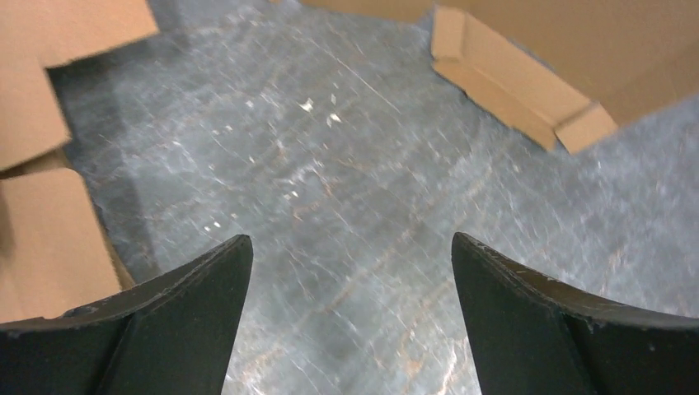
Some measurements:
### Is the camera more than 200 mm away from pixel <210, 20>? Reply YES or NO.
YES.

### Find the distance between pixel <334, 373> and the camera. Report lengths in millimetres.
244

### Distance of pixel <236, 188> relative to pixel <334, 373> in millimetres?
150

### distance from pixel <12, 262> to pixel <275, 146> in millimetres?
173

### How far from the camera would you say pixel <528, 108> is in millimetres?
303

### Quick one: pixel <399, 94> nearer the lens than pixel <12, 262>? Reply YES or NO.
NO.

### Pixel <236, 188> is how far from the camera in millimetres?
269

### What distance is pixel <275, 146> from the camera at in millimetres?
281

